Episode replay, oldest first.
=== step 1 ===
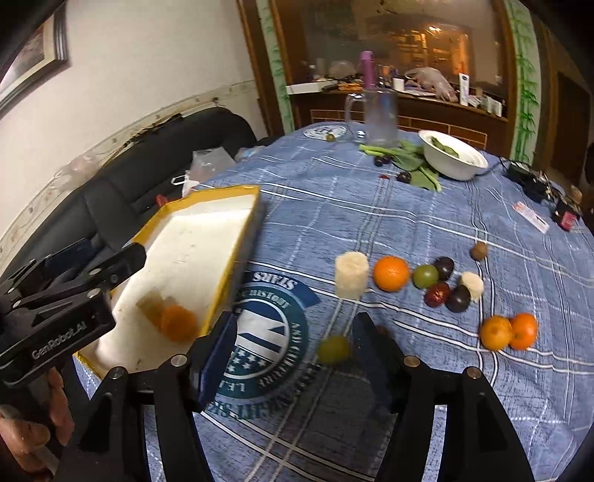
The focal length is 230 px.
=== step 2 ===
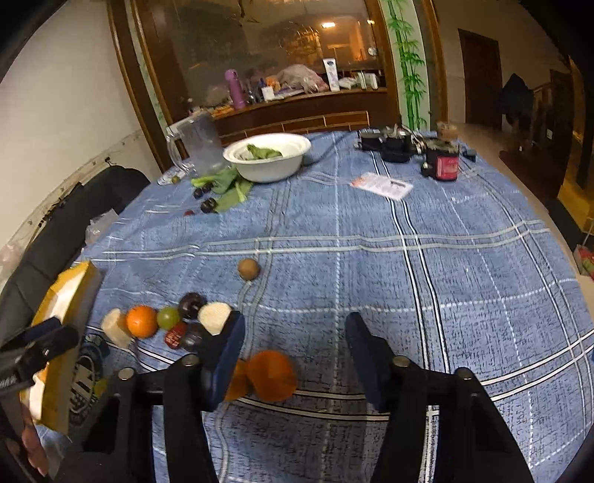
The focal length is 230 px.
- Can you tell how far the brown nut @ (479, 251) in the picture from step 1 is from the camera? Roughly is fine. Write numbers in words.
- twenty centimetres
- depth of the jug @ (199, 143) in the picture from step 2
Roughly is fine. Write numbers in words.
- forty centimetres
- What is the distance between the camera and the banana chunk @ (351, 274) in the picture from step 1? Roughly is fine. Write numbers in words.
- nineteen centimetres
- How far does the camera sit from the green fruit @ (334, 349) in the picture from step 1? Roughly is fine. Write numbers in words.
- sixteen centimetres
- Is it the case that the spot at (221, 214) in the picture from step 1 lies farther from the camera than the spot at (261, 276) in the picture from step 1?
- yes
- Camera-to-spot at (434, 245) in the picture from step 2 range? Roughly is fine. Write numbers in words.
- twenty centimetres
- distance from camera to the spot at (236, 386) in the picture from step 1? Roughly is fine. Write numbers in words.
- sixteen centimetres
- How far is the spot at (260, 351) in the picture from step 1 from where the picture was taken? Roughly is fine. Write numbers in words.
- eighteen centimetres
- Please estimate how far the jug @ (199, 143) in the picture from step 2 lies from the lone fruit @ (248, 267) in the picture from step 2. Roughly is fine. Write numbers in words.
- thirty-five centimetres
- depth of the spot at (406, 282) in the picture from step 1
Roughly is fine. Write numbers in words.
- nineteen centimetres
